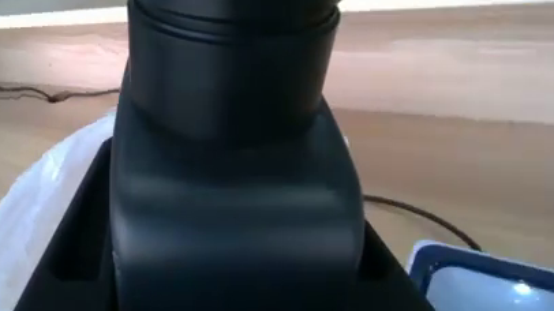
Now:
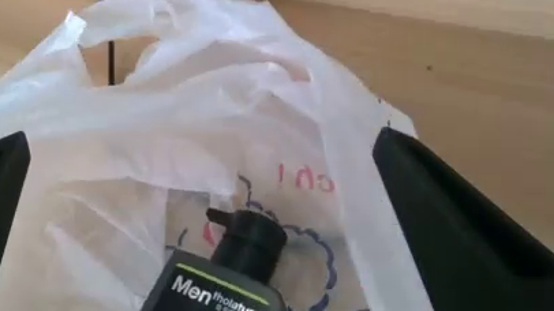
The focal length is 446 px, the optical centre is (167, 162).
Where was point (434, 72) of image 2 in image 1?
[344, 126]
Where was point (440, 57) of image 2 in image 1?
[347, 119]
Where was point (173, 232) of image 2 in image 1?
hidden
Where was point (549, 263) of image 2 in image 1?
on the gripper
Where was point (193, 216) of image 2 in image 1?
hidden
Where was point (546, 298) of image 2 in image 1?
on the gripper
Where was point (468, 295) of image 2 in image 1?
on the gripper
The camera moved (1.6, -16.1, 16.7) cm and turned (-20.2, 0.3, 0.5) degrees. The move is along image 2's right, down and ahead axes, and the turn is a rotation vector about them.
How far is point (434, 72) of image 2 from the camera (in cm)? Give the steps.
Match in image 1: (344, 126)
Lens distortion: small
Corrected for the turn = (344, 126) rotated by (20.2, -0.3, -0.5) degrees = (358, -46)
Parallax in y = -46 − 72 = -118 px
Pixels from centre = -46 − 162 = -208 px
Depth = (focal length × move down − pixels from centre × move ahead) ÷ parallax = (446 × (-16.1) − (-208) × 16.7) ÷ (-118) = (-7180.6 − (-3473.6)) ÷ (-118) = -3707 ÷ (-118) = 31.4 cm
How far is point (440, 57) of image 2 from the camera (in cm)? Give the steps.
Match in image 1: (347, 119)
Lens distortion: small
Corrected for the turn = (347, 119) rotated by (20.2, -0.3, -0.5) degrees = (362, -54)
Parallax in y = -54 − 57 = -111 px
Pixels from centre = -54 − 162 = -216 px
Depth = (focal length × move down − pixels from centre × move ahead) ÷ parallax = (446 × (-16.1) − (-216) × 16.7) ÷ (-111) = (-7180.6 − (-3607.2)) ÷ (-111) = -3573.4 ÷ (-111) = 32.2 cm
